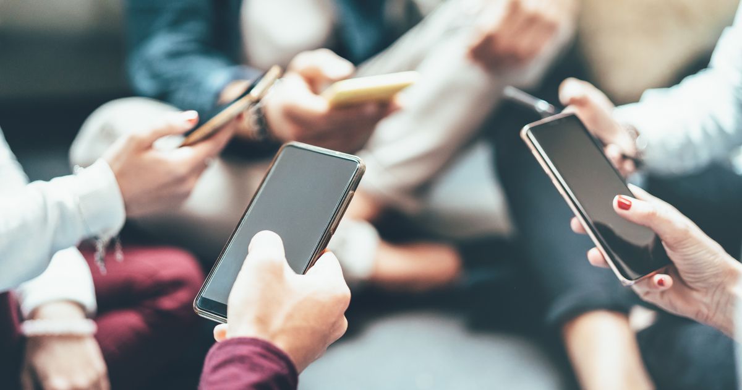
Estimate the true distance between the phone case at (323,238) and the gold phone at (287,214).
Options: 2.4 inches | 1.0 inches | 1.5 inches

1.5 inches

Based on this photo, what's the distance between the blank phone screen at (598,195) and the surface at (589,0)?
Options: 10.2 inches | 24.3 inches | 6.6 inches | 15.8 inches

10.2 inches

Please tell me the depth of the blank phone screen at (598,195) as seen from the camera.
Options: 22.5 inches | 36.5 inches | 13.8 inches | 8.5 inches

22.5 inches

How far back from the lens is the gold phone at (287,214)?
Options: 11.3 inches | 6.0 inches | 21.5 inches

21.5 inches

Depth of the phone case at (323,238) from the viewer?
Options: 33.9 inches | 20.7 inches

20.7 inches

